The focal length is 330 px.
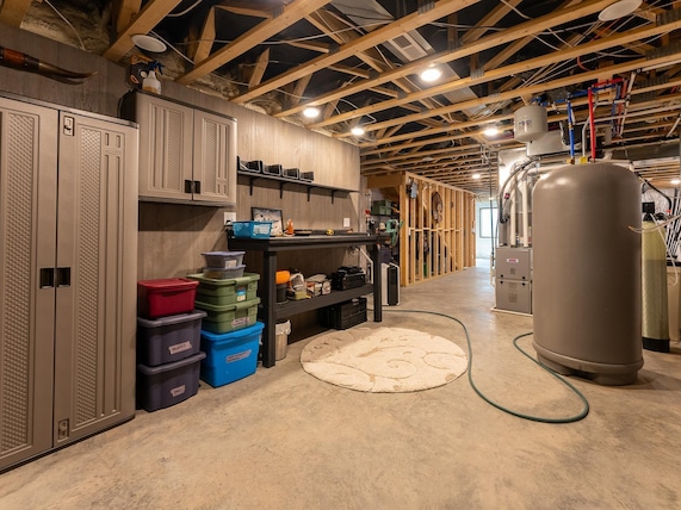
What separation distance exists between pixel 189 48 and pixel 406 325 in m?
3.50

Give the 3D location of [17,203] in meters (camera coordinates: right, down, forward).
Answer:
(-1.55, -0.25, 1.68)

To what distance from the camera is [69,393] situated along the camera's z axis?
1.84 m

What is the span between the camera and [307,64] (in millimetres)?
2720

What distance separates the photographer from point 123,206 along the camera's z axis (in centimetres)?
201

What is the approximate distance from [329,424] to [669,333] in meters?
3.62

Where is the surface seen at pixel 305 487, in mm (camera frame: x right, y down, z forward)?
(-149, 1034, 1479)

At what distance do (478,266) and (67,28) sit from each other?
11157mm

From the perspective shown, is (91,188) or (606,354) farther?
(606,354)

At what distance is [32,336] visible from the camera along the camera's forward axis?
1.73m

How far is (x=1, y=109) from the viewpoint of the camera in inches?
63.8

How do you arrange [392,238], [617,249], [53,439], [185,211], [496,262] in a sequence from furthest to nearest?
[392,238] → [496,262] → [185,211] → [617,249] → [53,439]

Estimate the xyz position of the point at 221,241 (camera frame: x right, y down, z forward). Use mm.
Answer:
(-1124, -131, 3215)

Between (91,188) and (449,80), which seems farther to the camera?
(449,80)

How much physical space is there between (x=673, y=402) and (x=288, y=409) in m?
2.56

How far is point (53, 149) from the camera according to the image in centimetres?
176

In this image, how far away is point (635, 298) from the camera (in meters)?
2.28

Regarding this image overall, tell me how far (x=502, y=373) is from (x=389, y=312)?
7.25ft

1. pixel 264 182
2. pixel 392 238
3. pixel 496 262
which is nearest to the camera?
pixel 264 182

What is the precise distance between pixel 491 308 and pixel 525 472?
365cm

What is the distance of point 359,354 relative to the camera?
10.2 ft

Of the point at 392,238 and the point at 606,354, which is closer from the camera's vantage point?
the point at 606,354

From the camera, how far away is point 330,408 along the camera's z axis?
7.11ft
